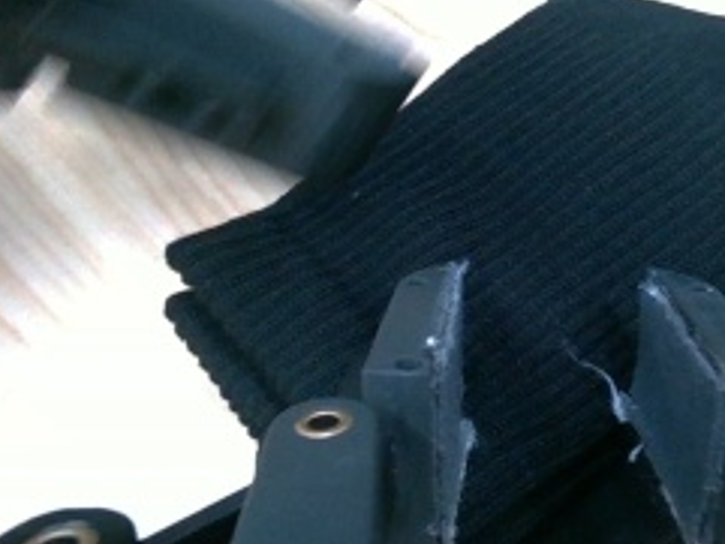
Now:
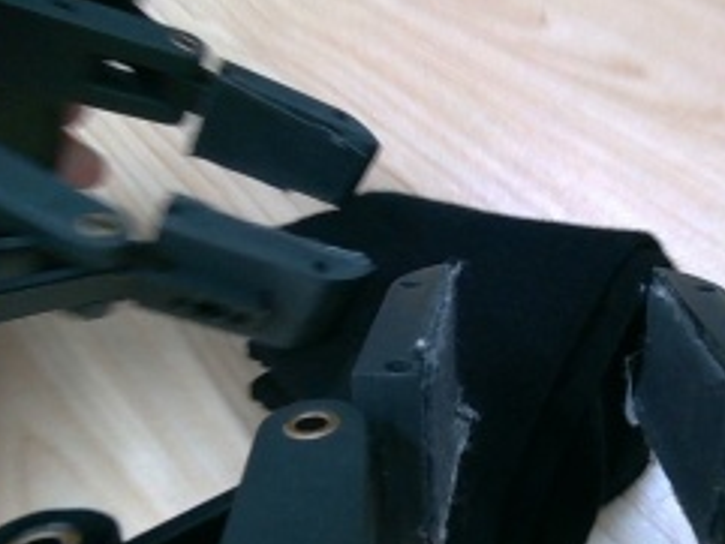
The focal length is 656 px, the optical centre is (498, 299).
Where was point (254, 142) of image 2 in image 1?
moved
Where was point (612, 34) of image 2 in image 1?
out of view
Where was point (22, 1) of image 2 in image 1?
out of view
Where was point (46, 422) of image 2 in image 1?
out of view
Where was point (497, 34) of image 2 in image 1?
out of view
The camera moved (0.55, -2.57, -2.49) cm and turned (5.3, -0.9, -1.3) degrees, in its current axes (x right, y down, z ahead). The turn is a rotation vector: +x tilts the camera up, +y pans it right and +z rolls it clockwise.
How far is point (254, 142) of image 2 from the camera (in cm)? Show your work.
Match in image 1: it moved, so can't triangulate
Depth: about 15.4 cm
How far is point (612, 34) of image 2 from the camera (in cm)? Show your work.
Match in image 1: out of view, so can't triangulate
Depth: about 25.3 cm
